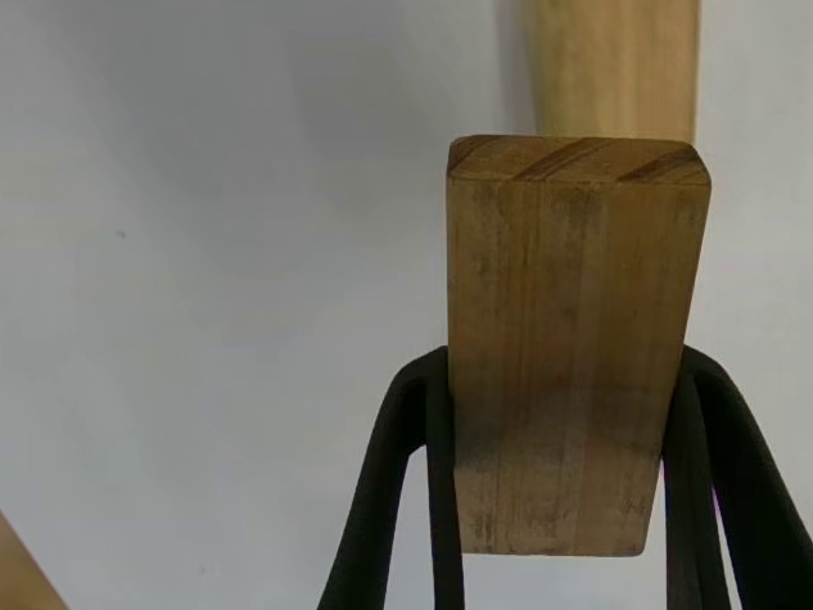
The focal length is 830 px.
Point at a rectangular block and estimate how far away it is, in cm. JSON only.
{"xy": [579, 189], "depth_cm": 10.2}
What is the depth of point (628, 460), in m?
0.13
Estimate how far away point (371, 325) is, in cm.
23.2
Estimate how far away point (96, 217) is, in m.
0.21
